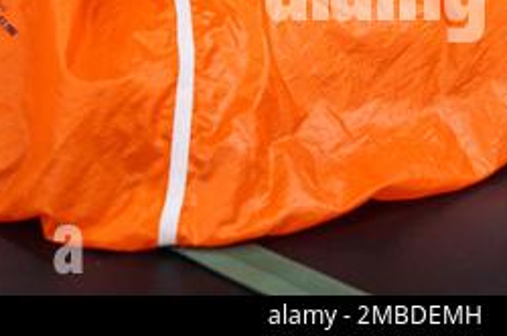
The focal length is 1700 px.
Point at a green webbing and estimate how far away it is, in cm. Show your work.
Position in the image: (266, 272)
Opposite edges: (175, 249), (366, 294)
Size in the image = sqrt((366 - 175)^2 + (294 - 249)^2) = 196 px
True size ≈ 19.6 cm
Depth = focal length * true size / size in the image = 1700 * 19.6 / 196 = 170.0 cm
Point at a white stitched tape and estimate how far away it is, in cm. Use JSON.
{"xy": [179, 112], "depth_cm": 176.4}
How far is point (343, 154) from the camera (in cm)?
183.7
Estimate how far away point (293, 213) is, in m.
1.76
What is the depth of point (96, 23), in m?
1.83
